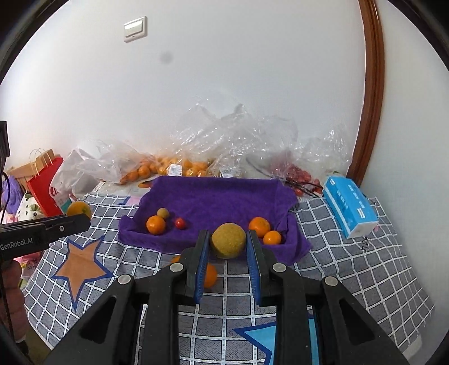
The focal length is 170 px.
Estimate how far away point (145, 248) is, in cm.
30.7
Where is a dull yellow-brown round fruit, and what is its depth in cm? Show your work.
Location: (228, 240)
Edges: (228, 223), (228, 259)
Size in pixels = 259 - 223 = 36 px
Real size ≈ 2.4 cm
Distance = focal length × real size / size in pixels = 170 × 2.4 / 36 = 11.3 cm
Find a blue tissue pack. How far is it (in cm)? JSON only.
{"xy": [351, 208], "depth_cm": 30.3}
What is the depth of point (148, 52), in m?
0.366
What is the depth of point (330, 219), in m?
0.346
